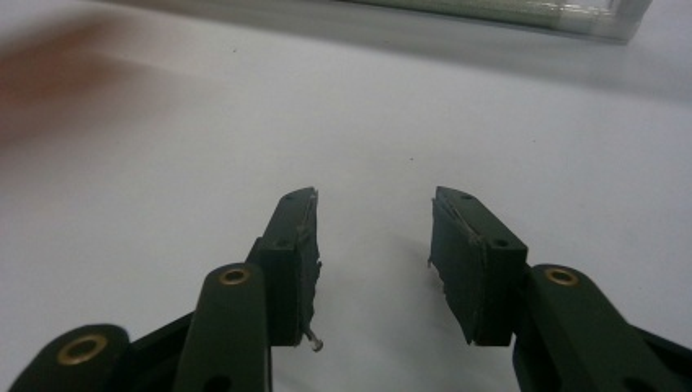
Estimate the distance from the camera to point (x=402, y=18).

8.1 in

Estimate the real-world distance between point (x=265, y=71) and point (x=39, y=283).

5.4 in

Estimate depth: point (x=265, y=71).

7.6 in

